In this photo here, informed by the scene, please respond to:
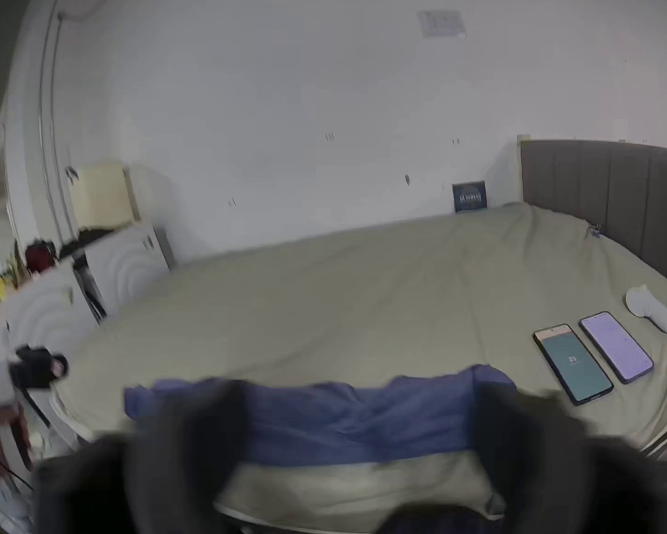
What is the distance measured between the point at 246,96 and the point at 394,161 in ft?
2.893

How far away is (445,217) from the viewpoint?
105.6cm

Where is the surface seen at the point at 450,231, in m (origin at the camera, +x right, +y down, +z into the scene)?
(0.423, -0.132, 0.889)

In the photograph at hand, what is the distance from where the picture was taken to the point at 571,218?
0.625 metres

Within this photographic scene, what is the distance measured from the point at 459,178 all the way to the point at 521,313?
0.964 meters

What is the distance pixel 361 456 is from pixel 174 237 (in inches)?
73.02

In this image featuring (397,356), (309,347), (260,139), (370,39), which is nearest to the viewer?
(397,356)

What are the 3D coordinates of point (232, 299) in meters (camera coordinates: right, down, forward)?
(-0.327, 0.104, 0.813)

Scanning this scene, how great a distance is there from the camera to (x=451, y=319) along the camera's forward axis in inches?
18.43

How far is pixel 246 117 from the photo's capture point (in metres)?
1.244

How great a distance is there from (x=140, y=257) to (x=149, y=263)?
8.0 centimetres

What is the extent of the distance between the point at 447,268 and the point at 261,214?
43.79 inches

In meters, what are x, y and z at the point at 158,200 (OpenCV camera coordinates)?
(-1.236, -0.455, 1.562)

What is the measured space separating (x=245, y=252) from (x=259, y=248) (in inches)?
3.27

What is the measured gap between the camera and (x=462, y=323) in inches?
17.57

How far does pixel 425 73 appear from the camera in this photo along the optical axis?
0.990m

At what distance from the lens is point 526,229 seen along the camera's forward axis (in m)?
0.701

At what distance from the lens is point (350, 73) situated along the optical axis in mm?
1062

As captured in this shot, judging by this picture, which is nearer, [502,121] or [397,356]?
[397,356]

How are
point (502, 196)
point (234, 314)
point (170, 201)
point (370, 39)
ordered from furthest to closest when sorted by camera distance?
point (170, 201), point (502, 196), point (370, 39), point (234, 314)
